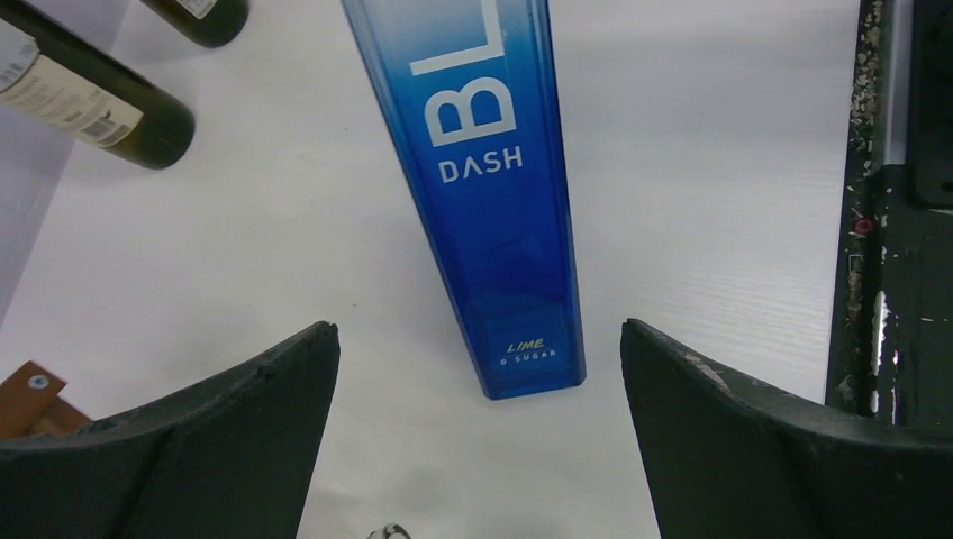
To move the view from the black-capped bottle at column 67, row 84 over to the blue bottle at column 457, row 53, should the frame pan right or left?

right

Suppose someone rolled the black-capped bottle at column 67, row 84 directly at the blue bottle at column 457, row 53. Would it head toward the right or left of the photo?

right

